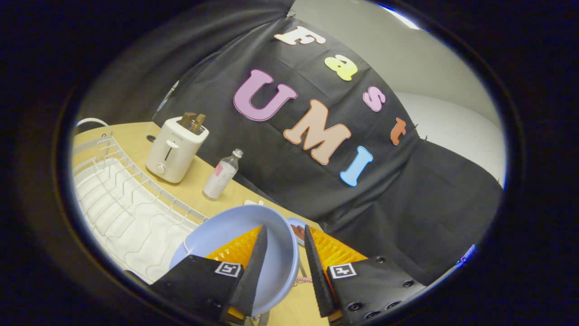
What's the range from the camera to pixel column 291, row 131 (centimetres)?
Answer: About 81 cm.
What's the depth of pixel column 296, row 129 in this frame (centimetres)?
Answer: About 82 cm.
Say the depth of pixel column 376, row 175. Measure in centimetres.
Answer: About 100 cm.
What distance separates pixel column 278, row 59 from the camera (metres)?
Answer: About 0.69 m.
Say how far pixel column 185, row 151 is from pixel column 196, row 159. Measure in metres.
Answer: About 0.30 m.
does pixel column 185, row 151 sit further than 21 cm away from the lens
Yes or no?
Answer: Yes.
